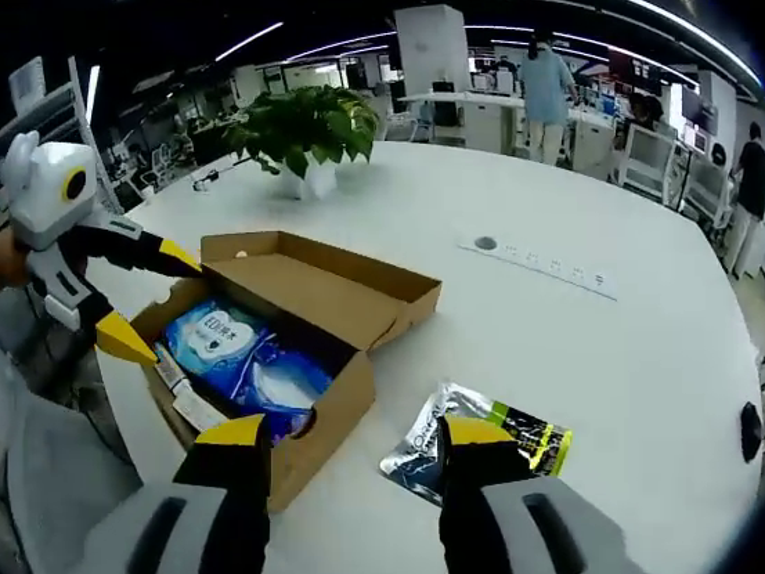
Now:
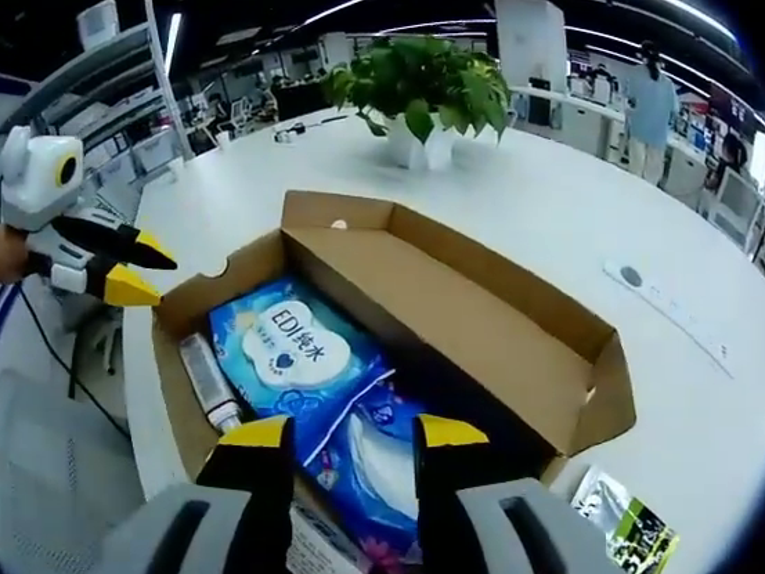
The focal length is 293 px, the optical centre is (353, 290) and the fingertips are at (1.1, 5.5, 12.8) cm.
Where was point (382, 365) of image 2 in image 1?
[268, 332]
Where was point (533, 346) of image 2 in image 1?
[368, 304]
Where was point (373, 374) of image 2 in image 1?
[263, 338]
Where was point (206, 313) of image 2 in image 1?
[162, 329]
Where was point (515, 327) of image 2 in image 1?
[361, 296]
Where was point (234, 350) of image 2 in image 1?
[183, 348]
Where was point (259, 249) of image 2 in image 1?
[190, 280]
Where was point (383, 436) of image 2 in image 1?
[271, 368]
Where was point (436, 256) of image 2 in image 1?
[312, 263]
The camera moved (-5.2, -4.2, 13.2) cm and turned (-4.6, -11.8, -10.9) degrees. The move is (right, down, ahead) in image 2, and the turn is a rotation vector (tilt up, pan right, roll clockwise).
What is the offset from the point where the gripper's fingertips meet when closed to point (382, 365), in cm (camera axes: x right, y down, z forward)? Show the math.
In image 1: (268, 332)
Lens distortion: small
Without the rotation = (268, 332) rotated by (4.6, 11.8, 10.9) degrees = (327, 297)
Parallax in y = 297 - 365 = -68 px
Pixels from centre = 297 - 290 = 7 px
Depth = (focal length * move down - pixels from centre * move ahead) / parallax = (293 * (-4.2) - 7 * 13.2) / (-68) = (-1230.6 - 92.4) / (-68) = -1323 / (-68) = 19.5 cm
Right of the camera: about 2.0 cm
Down from the camera: about 5.2 cm
From the fingertips = (right, down, depth) - fingertips = (2.0, 5.2, 19.5) - (1.1, 5.5, 12.8) = (0.9, -0.3, 6.7) cm
Between the fingers? no
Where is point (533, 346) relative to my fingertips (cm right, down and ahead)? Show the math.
In image 1: (368, 304)
Lens distortion: too large to triangulate
Estimated depth: about 19.0 cm
Right of the camera: about 13.8 cm
Down from the camera: about 4.3 cm
From the fingertips = (right, down, depth) - fingertips = (13.8, 4.3, 19.0) - (1.1, 5.5, 12.8) = (12.7, -1.2, 6.2) cm
Between the fingers? no
